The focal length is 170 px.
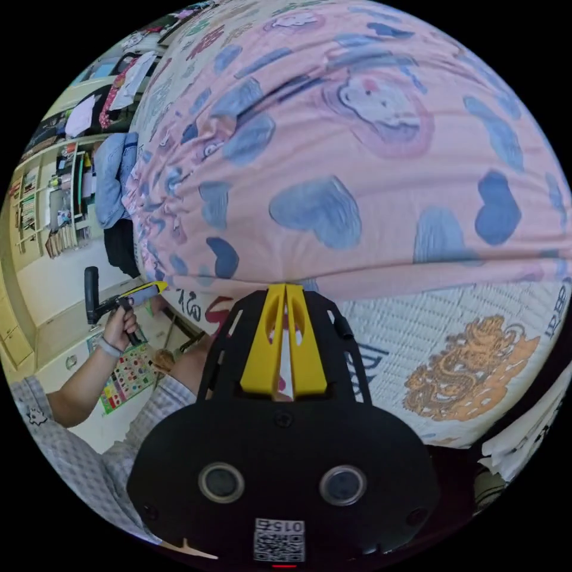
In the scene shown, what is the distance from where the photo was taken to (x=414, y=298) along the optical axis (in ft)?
0.325

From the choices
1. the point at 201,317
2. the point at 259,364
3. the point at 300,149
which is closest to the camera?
the point at 259,364

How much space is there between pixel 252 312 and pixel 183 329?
1.748 m

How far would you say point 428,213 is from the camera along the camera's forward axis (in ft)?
0.247

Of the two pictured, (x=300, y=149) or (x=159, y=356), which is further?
(x=159, y=356)

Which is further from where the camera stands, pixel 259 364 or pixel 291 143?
pixel 291 143

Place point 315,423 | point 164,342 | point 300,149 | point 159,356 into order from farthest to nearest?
point 164,342 > point 159,356 > point 300,149 > point 315,423

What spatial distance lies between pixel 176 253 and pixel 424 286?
12.40 inches

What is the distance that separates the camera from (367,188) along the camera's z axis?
0.290 ft

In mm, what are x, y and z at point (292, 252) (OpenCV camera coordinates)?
(4, -31, 134)

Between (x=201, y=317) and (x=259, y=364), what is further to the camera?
(x=201, y=317)

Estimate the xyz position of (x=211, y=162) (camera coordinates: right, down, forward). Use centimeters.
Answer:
(-8.1, -13.5, 13.7)

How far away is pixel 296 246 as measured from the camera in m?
0.130

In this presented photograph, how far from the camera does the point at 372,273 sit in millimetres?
108

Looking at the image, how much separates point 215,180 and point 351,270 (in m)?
0.158

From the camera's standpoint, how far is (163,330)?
1376 millimetres

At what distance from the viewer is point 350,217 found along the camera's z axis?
0.102m

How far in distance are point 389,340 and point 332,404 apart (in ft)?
0.320

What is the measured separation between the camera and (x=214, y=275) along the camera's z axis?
199 millimetres

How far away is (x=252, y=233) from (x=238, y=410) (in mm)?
136

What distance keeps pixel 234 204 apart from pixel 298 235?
0.072 m

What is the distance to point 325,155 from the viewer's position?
3.58 inches

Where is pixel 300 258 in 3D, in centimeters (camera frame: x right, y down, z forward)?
(1.0, -2.5, 13.2)
